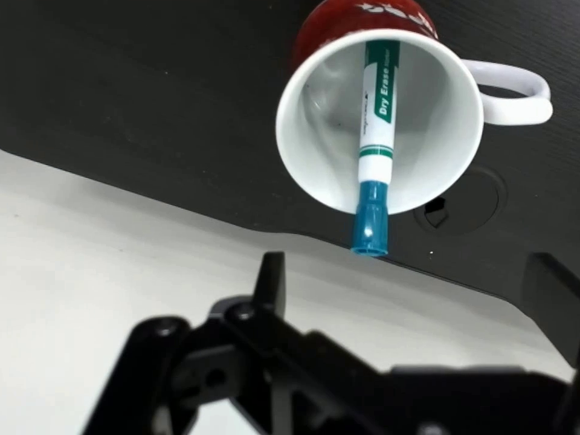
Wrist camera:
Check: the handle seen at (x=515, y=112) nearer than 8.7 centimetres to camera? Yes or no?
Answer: No
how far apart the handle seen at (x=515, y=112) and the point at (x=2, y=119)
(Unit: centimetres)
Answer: 31.6 centimetres
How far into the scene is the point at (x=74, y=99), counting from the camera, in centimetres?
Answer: 30.1 centimetres
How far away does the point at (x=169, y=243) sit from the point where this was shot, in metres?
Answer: 0.420 metres
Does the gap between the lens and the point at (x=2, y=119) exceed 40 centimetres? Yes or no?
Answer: No
